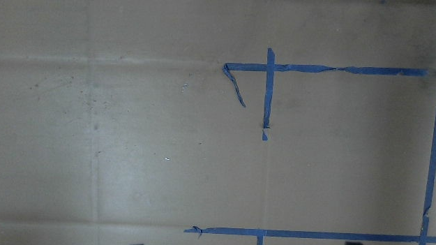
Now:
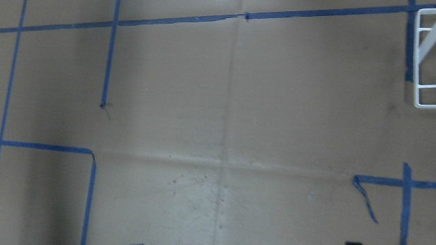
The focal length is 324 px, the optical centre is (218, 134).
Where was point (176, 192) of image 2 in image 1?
[41, 96]
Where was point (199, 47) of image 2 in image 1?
out of view
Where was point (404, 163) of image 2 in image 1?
[269, 48]
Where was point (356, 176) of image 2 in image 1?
[226, 65]
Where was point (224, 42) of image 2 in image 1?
out of view
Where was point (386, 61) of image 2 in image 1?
out of view
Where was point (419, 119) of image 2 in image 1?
[282, 3]
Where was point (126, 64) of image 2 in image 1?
out of view
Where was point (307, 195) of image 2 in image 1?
[181, 87]
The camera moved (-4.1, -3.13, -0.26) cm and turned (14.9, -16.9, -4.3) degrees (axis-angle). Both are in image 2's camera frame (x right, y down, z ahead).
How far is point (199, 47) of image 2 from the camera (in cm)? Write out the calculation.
Match in image 1: out of view, so can't triangulate
Estimated depth ≈ 54.2 cm
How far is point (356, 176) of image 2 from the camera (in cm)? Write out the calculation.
Match in image 1: (226, 65)
Lens distortion: small
With the camera's turn undone = (226, 65) rotated by (-14.9, 16.9, 4.3) degrees = (327, 154)
Parallax in x = 327 - 356 = -29 px
Pixels from centre = 327 - 218 = 109 px
Depth = (focal length * move right - pixels from centre * move ahead) / parallax = (324 * (-4.1) - 109 * (-0.26)) / (-29) = (-1328.4 - (-28.34)) / (-29) = -1300.06 / (-29) = 44.8 cm
